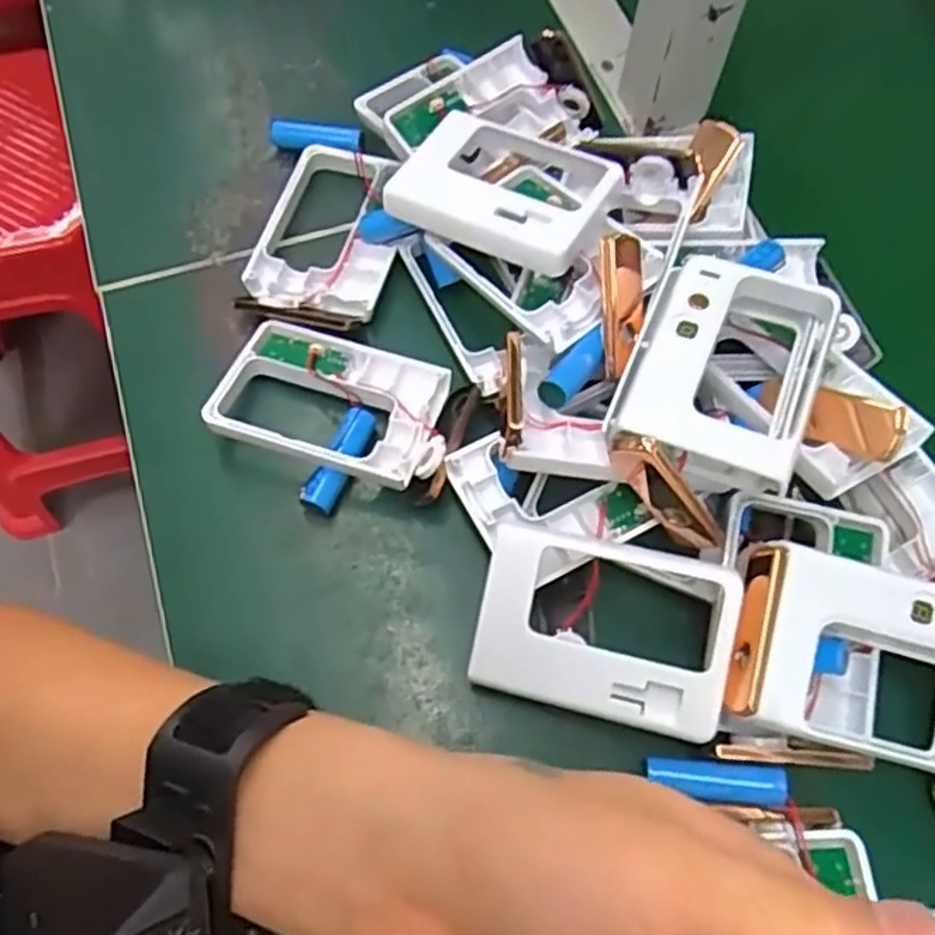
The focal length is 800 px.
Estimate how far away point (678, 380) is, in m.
0.31
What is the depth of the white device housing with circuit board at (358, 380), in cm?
36.3
